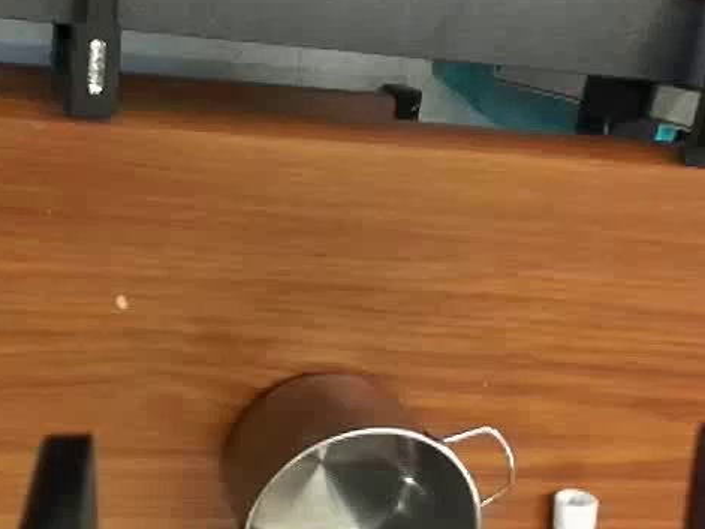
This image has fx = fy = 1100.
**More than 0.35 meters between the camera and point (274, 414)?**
yes

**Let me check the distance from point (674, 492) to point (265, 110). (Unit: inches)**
10.7

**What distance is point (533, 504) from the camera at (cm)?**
52.9

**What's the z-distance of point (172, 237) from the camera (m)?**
0.449

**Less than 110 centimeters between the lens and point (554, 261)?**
yes

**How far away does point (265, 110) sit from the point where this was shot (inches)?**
18.5

